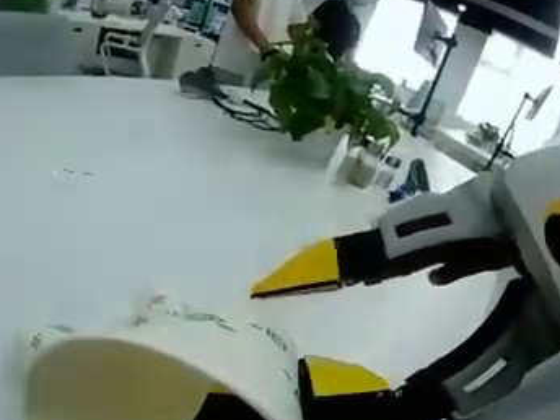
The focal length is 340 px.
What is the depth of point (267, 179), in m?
0.712
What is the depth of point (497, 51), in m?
4.102
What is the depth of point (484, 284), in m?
0.644
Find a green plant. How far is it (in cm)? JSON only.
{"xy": [319, 91], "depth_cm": 76.2}
